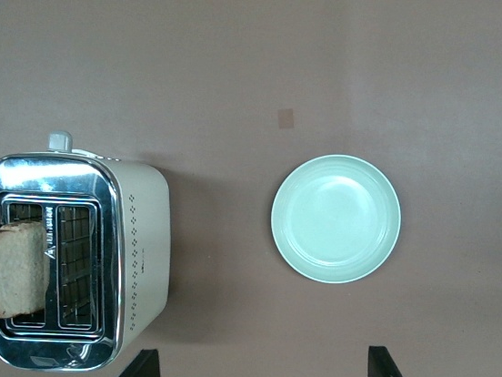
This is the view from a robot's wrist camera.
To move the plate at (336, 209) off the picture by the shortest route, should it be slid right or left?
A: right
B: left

A

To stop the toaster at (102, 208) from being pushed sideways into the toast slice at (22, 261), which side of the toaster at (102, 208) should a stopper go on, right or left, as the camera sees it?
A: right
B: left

B

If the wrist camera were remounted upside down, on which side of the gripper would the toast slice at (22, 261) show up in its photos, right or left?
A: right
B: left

A

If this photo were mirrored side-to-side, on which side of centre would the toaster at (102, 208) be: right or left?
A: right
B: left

A

